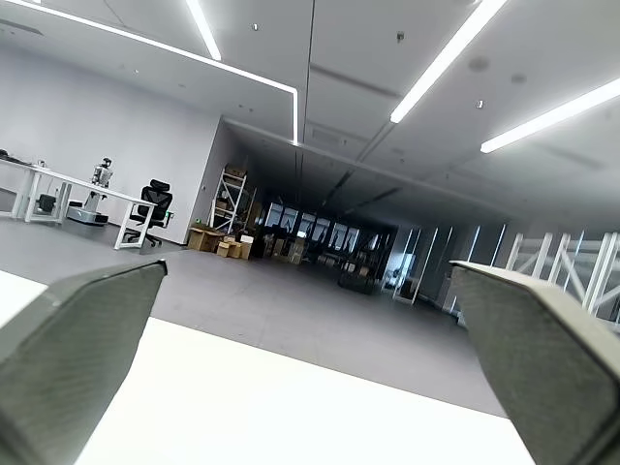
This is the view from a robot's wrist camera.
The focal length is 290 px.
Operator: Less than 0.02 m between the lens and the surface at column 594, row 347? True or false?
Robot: False.
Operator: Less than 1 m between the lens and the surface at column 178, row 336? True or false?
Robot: True.
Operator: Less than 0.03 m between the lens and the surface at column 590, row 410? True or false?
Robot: False.
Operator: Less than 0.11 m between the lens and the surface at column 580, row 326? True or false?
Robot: True.
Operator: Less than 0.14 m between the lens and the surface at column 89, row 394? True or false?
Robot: True.
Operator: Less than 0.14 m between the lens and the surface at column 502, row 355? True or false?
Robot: True.
